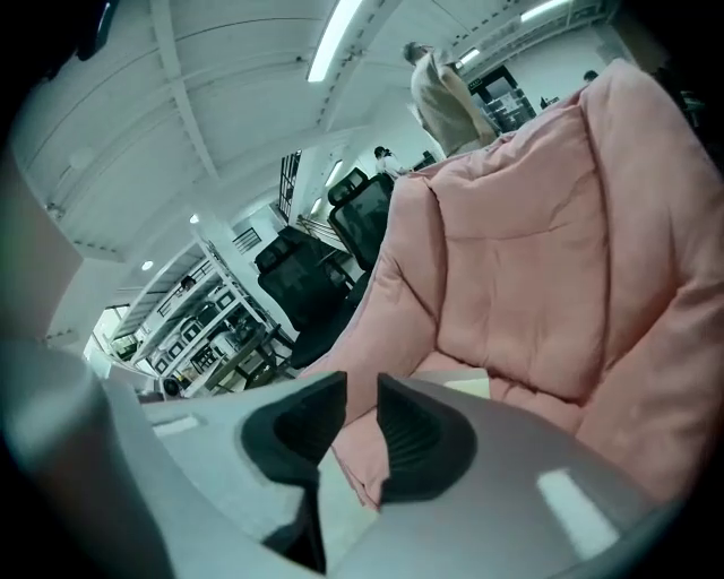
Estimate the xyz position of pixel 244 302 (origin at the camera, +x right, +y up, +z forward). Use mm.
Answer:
(-1369, -153, 1787)

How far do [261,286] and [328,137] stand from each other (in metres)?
3.322

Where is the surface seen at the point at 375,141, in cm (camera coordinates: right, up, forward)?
(34.0, 352.0, 329.9)

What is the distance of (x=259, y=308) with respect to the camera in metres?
2.192

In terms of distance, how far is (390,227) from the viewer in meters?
0.459

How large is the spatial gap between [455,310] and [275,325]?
2.404 metres

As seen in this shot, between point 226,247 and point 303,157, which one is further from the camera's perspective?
point 303,157

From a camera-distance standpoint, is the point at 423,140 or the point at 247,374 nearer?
the point at 247,374

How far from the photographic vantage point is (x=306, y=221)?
574.9 centimetres

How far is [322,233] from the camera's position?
5698mm

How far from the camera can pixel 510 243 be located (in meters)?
0.265

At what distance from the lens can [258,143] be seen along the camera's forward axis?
80.75 inches

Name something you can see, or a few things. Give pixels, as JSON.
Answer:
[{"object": "book", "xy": [465, 386]}]

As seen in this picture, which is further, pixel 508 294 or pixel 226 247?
pixel 226 247

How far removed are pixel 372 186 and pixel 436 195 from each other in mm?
942

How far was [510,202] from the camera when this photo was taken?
0.229 m

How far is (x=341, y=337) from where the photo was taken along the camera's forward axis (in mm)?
453

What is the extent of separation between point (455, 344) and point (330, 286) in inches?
44.54
